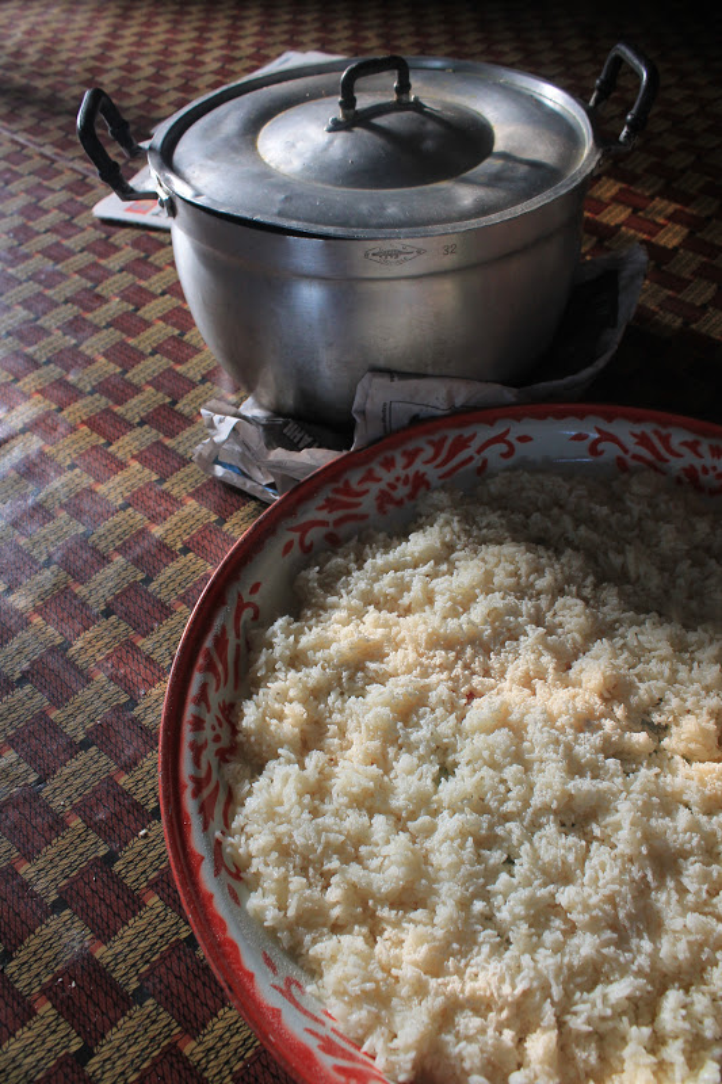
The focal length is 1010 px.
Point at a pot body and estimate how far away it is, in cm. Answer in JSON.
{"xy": [375, 301], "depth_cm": 69.0}
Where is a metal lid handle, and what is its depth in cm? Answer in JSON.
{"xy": [373, 71], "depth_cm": 72.2}
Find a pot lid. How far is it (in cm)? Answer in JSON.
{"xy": [377, 147], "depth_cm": 71.9}
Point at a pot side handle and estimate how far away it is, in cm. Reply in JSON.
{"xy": [99, 151], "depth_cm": 74.8}
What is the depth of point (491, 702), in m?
0.611
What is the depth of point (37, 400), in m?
0.939
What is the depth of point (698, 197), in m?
1.060
